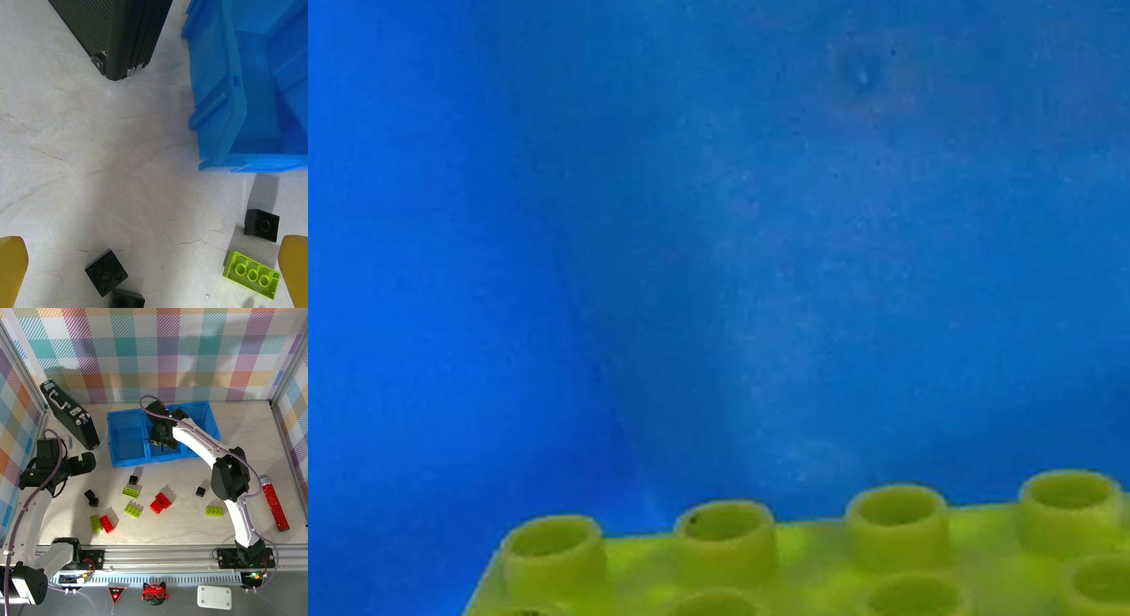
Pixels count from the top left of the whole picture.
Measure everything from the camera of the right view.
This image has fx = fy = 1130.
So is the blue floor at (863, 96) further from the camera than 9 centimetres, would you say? yes
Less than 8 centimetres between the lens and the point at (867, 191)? no
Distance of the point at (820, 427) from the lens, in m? about 0.196 metres
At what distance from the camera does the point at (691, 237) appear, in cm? about 20.1 centimetres
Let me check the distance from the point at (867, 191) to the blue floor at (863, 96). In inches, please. about 0.6 inches
